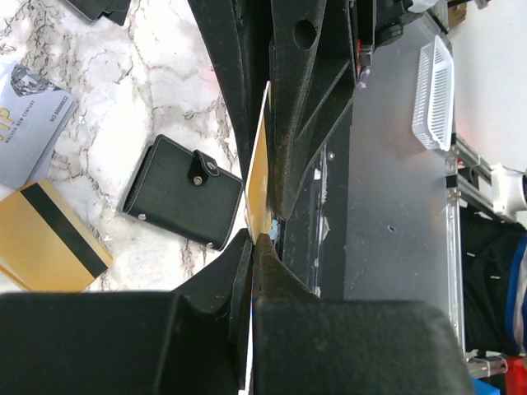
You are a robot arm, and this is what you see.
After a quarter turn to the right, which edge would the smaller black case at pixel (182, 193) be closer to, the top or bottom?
top

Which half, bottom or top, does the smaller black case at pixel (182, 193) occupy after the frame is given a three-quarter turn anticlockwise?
top

